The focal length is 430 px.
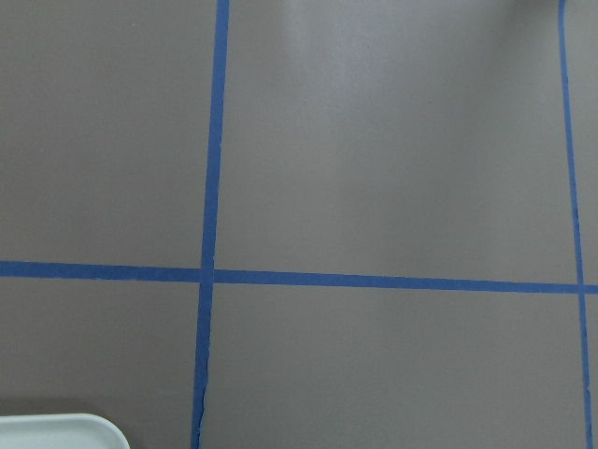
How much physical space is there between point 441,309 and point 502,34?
1.002 feet

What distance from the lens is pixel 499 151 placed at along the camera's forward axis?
1.459 ft

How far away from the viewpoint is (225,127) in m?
0.339

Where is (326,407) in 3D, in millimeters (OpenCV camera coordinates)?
(21, 142, 341)

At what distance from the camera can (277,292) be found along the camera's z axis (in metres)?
0.338

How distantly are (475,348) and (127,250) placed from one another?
31.4 centimetres

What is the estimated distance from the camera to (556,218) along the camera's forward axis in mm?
464

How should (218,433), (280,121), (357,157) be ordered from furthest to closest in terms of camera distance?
(357,157) > (280,121) > (218,433)

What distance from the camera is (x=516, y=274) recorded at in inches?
17.04

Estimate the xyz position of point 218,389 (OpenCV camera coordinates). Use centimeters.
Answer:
(-5.9, 11.7, 31.3)

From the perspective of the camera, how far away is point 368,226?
37.6 cm

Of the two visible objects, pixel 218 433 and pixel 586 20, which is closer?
pixel 218 433

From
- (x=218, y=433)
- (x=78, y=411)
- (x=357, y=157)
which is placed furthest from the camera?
(x=357, y=157)

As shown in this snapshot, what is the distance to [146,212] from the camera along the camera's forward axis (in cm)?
30.9

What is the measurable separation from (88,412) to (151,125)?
0.200 metres

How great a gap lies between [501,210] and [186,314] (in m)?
0.319

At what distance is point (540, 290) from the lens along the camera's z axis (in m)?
0.442

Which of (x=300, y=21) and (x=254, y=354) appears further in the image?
(x=300, y=21)

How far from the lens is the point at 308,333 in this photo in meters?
0.343

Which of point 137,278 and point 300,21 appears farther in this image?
point 300,21

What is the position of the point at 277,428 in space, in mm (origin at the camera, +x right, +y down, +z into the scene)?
(-16, 151, 325)

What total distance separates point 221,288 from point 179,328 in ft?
0.133

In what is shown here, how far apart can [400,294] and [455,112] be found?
190 millimetres
